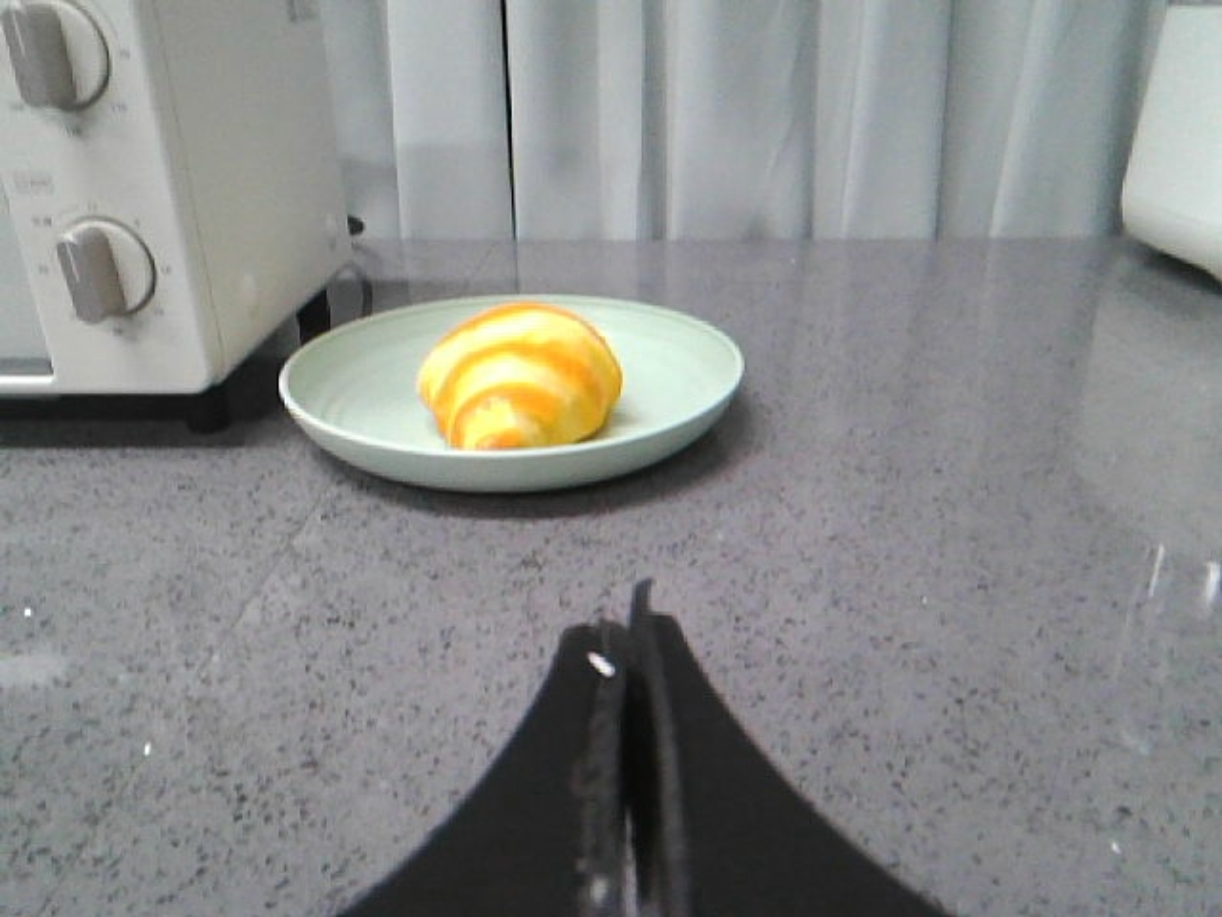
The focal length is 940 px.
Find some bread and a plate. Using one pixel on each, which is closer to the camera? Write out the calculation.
Bread: at (522, 375), depth: about 35.2 cm
Plate: at (680, 390), depth: about 43.0 cm
Depths: 35.2 < 43.0
Closer to the camera: bread
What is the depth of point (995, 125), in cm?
71.5
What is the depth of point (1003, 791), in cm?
21.8
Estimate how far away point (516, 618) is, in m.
0.282
